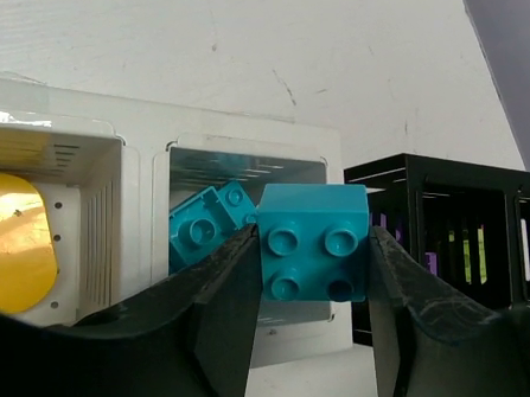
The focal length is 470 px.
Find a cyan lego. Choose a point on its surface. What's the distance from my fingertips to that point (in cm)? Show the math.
Where the fingertips would meet: pixel (313, 235), depth ≈ 14.9 cm
Cyan lego: pixel (311, 225), depth ≈ 13.5 cm
Ahead = object depth - fingertip depth = 13.5 - 14.9 = -1.4 cm
Right of the fingertips ≈ 0.0 cm
Down from the fingertips ≈ -0.4 cm
Straight-line distance = sqrt(ahead^2 + right^2 + down^2) = sqrt((-1.4)^2 + 0.0^2 + (-0.4)^2) = 1.5 cm
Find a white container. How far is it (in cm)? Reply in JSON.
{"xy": [123, 160], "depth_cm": 17.1}
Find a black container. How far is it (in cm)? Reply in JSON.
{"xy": [498, 232], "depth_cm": 30.3}
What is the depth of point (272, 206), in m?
0.137
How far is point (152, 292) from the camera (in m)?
0.090
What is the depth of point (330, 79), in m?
0.402
